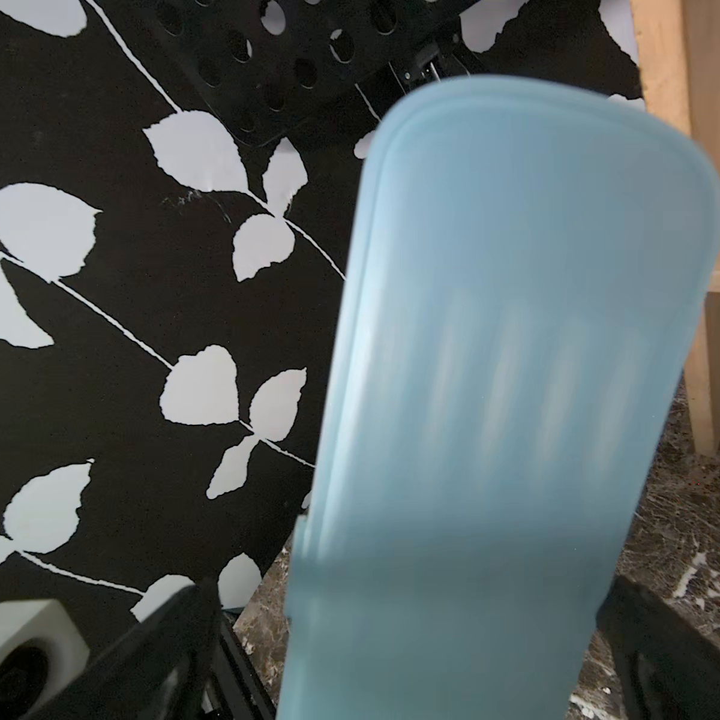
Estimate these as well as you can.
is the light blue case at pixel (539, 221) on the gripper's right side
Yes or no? Yes.
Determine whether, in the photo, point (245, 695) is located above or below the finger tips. Below.
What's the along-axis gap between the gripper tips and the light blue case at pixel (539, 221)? 0.7 in.
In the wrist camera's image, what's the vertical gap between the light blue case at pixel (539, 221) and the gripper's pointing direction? 3.0 in up.
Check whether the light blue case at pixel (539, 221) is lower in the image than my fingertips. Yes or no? No.
